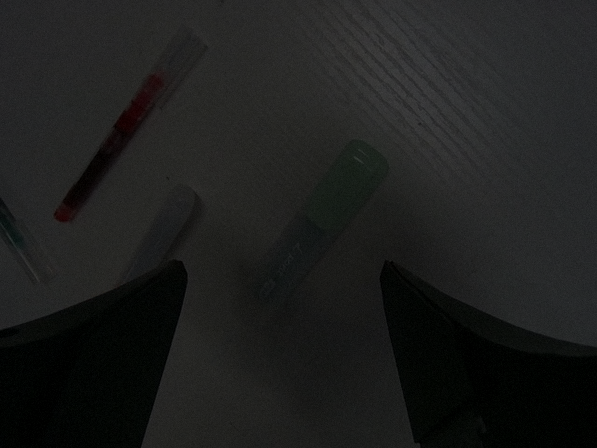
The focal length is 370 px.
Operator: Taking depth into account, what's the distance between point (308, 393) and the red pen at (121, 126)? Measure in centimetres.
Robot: about 19.0 cm
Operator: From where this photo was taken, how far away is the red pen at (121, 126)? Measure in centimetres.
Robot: about 20.3 cm
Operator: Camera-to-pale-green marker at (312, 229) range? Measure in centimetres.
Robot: about 18.5 cm
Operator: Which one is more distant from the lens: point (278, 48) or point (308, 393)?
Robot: point (308, 393)
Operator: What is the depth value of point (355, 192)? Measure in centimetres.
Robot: about 17.7 cm
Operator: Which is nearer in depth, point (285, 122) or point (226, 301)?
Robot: point (285, 122)
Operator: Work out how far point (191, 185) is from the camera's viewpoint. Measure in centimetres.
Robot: about 21.0 cm
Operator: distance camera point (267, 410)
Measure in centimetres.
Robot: about 23.1 cm
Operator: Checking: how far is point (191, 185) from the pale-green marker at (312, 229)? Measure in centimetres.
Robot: about 7.7 cm
